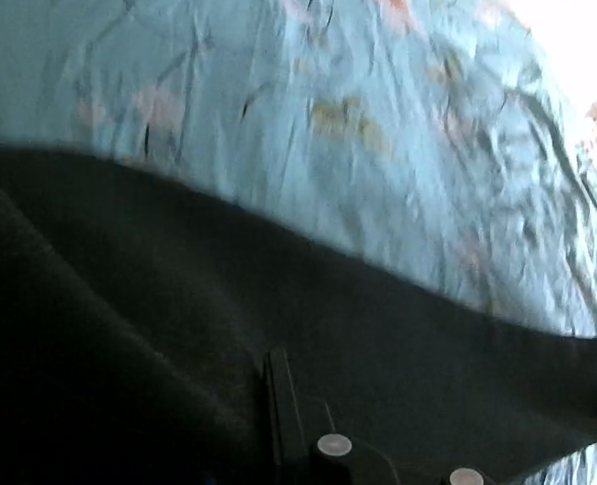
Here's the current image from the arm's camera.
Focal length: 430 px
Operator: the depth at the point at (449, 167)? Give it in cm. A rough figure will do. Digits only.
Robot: 38
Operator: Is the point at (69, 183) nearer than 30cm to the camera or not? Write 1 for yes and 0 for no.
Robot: 1
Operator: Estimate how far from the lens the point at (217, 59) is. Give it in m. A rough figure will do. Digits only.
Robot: 0.25
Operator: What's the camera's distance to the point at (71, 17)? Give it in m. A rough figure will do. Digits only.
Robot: 0.20
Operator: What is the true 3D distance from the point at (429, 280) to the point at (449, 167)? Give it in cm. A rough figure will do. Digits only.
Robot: 13
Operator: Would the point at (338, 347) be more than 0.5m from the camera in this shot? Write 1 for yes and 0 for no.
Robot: 0
